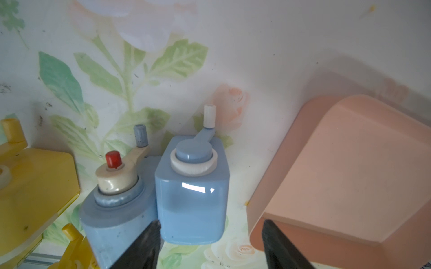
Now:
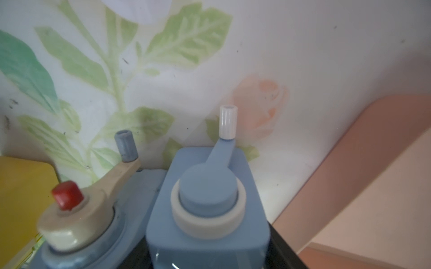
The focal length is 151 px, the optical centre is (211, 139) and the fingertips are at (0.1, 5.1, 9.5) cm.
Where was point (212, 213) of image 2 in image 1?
[196, 161]
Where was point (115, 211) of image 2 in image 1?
[138, 176]
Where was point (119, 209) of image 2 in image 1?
[140, 175]
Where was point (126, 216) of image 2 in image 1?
[144, 180]
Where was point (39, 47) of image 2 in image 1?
[74, 66]
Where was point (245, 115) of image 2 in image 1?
[221, 112]
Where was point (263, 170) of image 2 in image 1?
[237, 155]
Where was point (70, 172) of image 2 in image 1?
[85, 161]
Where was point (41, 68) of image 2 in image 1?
[74, 80]
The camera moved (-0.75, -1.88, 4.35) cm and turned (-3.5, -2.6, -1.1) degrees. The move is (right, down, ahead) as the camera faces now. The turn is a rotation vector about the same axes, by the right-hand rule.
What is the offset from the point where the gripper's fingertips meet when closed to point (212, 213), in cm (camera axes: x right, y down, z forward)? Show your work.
Match in image 1: (196, 161)
Lens distortion: small
Without the rotation = (196, 161) rotated by (3.5, 2.6, 1.1) degrees = (203, 151)
Disparity in y = 151 − 213 = -62 px
Pixels from centre = 151 − 139 = 12 px
Depth = (focal length × move down − pixels from centre × move ahead) ÷ disparity = (151 × (-1.88) − 12 × 4.35) ÷ (-62) = (-283.88 − 52.2) ÷ (-62) = -336.08 ÷ (-62) = 5.4 cm
Right of the camera ≈ 0.0 cm
Down from the camera ≈ 2.5 cm
Offset = (right, down, depth) − fingertips = (0.0, 2.5, 5.4) − (0.1, 5.1, 9.5) = (-0.1, -2.6, -4.1) cm
Between the fingers? no
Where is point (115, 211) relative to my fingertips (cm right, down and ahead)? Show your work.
Match in image 1: (138, 176)
Lens distortion: small
Without the rotation = (138, 176) rotated by (3.5, 2.6, 1.1) degrees = (147, 164)
Disparity in y = 164 − 211 = -47 px
Pixels from centre = 164 − 139 = 25 px
Depth = (focal length × move down − pixels from centre × move ahead) ÷ disparity = (151 × (-1.88) − 25 × 4.35) ÷ (-47) = (-283.88 − 108.75) ÷ (-47) = -392.63 ÷ (-47) = 8.4 cm
Right of the camera ≈ -5.3 cm
Down from the camera ≈ 3.7 cm
Offset = (right, down, depth) − fingertips = (-5.3, 3.7, 8.4) − (0.1, 5.1, 9.5) = (-5.4, -1.4, -1.1) cm
Between the fingers? no
